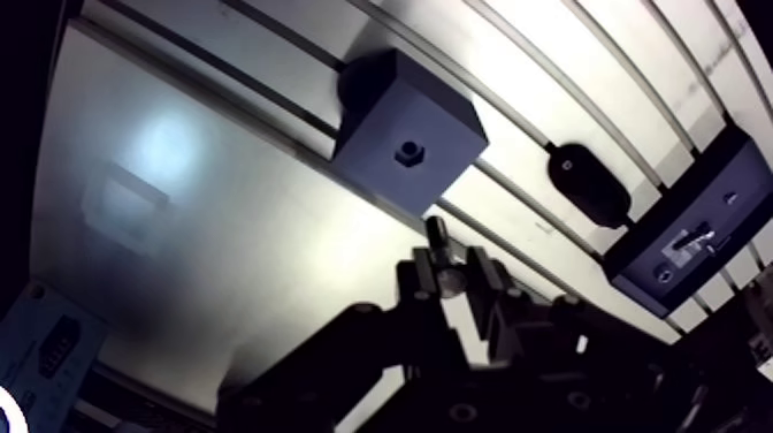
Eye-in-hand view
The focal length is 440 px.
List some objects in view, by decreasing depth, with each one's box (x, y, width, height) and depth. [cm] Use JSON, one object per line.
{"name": "black rectangular box", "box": [603, 124, 170, 194], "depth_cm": 35.0}
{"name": "black oval object", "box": [548, 143, 84, 85], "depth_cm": 34.1}
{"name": "gray cube block", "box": [332, 50, 156, 165], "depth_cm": 27.3}

